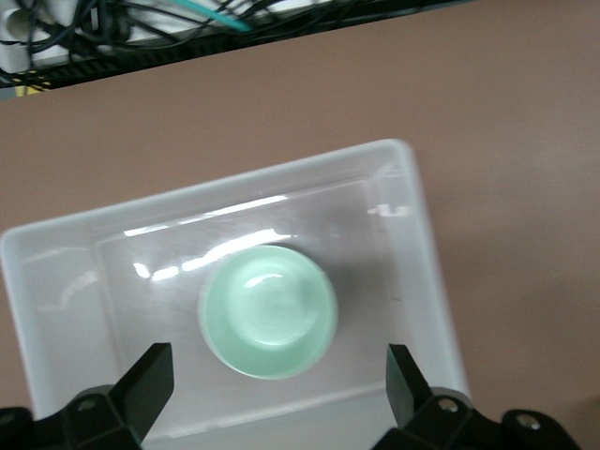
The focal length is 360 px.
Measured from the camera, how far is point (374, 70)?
1.221 ft

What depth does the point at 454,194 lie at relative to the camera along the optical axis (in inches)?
14.54

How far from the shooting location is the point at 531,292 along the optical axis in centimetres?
36.7

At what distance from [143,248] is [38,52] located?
23.7 centimetres

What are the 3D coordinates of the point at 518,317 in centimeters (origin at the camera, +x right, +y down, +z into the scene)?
(22.0, 9.0, 36.7)

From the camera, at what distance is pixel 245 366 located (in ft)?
1.12

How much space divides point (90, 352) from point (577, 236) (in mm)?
501

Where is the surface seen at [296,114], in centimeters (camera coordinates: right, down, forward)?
(-0.6, -11.7, 37.3)

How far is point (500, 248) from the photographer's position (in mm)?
368

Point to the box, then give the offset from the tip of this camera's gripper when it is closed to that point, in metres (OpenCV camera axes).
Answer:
[417,216], offset (0.098, -0.072, 0.112)

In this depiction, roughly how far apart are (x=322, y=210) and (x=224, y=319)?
150 millimetres

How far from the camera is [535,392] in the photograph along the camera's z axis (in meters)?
0.36

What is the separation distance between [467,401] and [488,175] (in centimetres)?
30.9

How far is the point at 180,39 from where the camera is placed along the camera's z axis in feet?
1.27

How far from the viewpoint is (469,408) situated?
0.340 feet
